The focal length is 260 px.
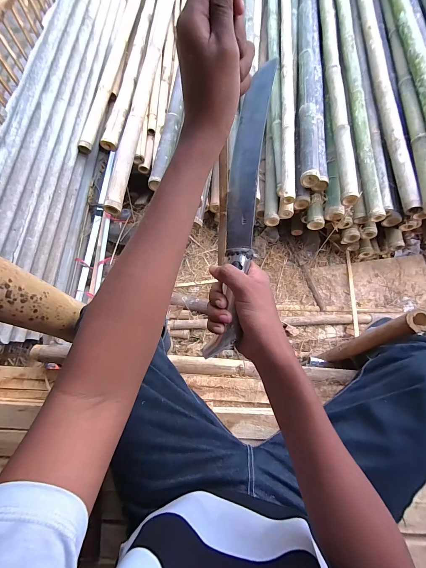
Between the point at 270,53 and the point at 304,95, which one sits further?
the point at 270,53

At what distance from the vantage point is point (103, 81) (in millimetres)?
1684

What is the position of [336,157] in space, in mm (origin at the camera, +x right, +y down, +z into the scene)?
(592, -608, 1270)

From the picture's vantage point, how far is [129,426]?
413 millimetres

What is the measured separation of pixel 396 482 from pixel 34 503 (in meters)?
0.47

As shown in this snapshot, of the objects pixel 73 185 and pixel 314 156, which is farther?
pixel 73 185

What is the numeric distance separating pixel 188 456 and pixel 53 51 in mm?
1898

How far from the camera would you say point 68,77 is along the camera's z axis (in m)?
1.47

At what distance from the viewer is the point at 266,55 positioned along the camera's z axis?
5.489 ft

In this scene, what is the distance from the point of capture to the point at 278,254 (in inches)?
62.71

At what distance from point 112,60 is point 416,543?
2.60 metres

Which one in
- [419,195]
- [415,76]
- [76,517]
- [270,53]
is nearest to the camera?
[76,517]

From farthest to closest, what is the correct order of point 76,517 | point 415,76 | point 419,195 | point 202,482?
point 415,76
point 419,195
point 202,482
point 76,517

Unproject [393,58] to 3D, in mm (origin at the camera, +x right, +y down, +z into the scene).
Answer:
(1022, -1276, 1494)

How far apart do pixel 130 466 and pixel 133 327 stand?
301 millimetres

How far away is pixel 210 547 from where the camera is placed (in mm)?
303

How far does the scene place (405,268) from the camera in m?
1.58

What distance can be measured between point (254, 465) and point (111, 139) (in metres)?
1.62

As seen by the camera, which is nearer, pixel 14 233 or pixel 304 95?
pixel 14 233

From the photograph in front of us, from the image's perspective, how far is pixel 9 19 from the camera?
1363 millimetres

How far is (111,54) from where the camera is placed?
1.78m

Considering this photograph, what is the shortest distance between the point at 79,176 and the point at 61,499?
1740 millimetres

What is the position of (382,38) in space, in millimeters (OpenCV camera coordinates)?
(982, -1423, 1532)
